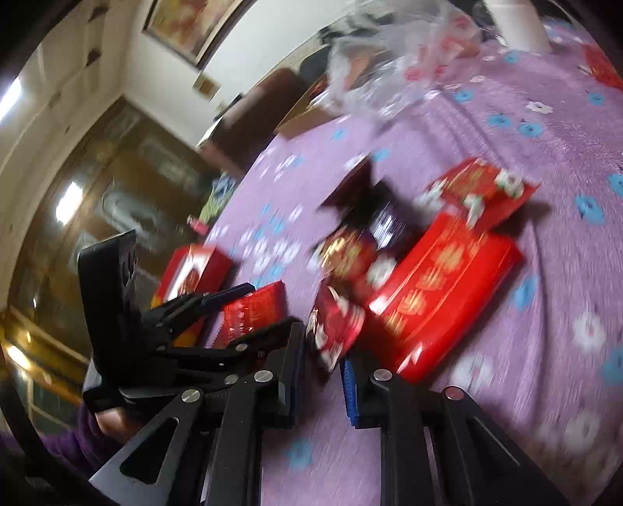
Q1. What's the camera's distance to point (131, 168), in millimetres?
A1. Roughly 2200 millimetres

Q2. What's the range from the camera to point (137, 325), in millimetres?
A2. Roughly 139 millimetres

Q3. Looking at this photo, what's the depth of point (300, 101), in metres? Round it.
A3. Roughly 0.48 metres

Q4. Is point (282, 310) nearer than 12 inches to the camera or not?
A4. Yes

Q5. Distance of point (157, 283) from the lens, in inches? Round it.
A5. Roughly 102 inches

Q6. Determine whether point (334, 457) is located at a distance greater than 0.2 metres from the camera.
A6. No

